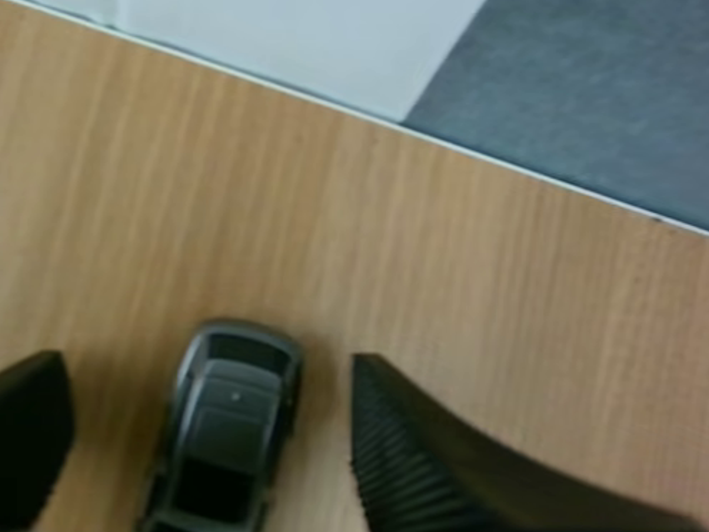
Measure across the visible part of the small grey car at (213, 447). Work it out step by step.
Real size ≈ 2.3 cm
Edges: (164, 435), (276, 464)
Apparent size = √((276 − 164)² + (464 − 435)²) = 116 px
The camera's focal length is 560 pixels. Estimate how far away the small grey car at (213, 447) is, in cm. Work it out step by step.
Distance from the camera = focal length × real size ÷ apparent size = 560 × 2.3 ÷ 116 = 11.1 cm
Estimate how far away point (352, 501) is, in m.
0.13
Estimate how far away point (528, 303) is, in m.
0.14
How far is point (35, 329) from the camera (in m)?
0.12
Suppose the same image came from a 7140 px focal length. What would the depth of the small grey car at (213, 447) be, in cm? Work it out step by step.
Distance from the camera = focal length × real size ÷ apparent size = 7140 × 2.3 ÷ 116 = 141.6 cm
